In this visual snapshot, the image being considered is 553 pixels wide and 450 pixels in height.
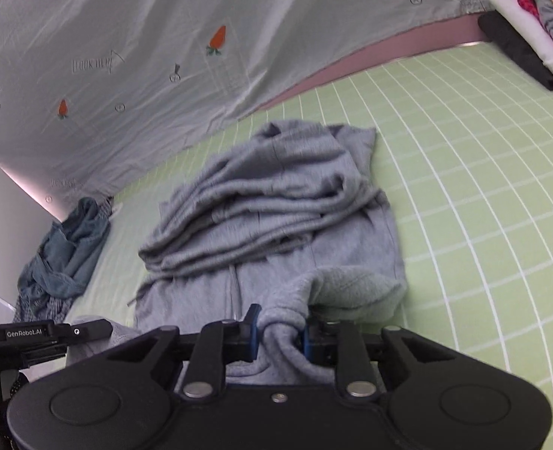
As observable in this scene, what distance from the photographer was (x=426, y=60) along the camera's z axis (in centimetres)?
42.9

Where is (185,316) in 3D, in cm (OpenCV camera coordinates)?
(-9.9, 9.7, 27.9)

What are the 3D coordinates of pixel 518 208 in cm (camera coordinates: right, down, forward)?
(21.9, -1.8, 18.1)

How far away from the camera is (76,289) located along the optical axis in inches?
19.65

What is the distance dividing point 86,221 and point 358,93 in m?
0.748

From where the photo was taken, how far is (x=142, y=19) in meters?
0.419

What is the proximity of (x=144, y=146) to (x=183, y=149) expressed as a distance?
13.3 centimetres

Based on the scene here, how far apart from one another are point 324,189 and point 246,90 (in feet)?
1.386

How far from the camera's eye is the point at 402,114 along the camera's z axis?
34.7 centimetres

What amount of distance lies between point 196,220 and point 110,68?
0.517m

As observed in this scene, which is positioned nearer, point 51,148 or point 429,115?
point 429,115

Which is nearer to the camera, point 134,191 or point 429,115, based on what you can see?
point 429,115

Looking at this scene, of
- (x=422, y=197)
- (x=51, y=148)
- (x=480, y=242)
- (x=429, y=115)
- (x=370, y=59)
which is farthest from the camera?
(x=51, y=148)

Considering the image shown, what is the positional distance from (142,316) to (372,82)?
0.538 m

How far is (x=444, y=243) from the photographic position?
8.07 inches

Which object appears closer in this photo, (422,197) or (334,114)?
(422,197)

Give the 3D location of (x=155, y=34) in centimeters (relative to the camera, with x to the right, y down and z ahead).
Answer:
(-26.2, -41.4, 45.5)

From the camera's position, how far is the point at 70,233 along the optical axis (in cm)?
61.9

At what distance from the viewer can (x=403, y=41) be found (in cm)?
45.4

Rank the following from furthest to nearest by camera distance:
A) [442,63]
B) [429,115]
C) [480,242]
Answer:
1. [442,63]
2. [429,115]
3. [480,242]

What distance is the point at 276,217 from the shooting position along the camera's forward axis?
278mm

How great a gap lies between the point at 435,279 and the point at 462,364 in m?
0.156

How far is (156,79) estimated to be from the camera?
0.552 metres
